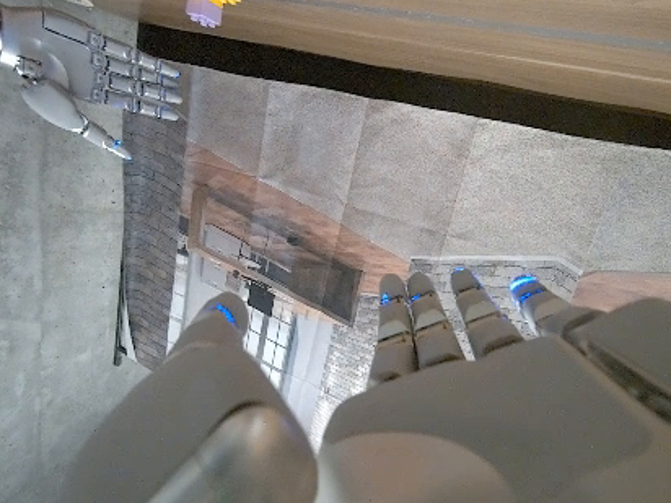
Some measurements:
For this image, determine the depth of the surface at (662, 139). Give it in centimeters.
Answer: It's 54.9 centimeters away.
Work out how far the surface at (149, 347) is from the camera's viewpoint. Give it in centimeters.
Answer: Estimated at 110.6 centimeters.
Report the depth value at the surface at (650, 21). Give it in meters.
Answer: The camera is 0.320 meters from the surface at (650, 21).
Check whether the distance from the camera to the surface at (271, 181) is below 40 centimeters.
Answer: No
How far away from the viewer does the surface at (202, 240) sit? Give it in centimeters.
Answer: Estimated at 95.3 centimeters.
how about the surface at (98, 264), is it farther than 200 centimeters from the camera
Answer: No
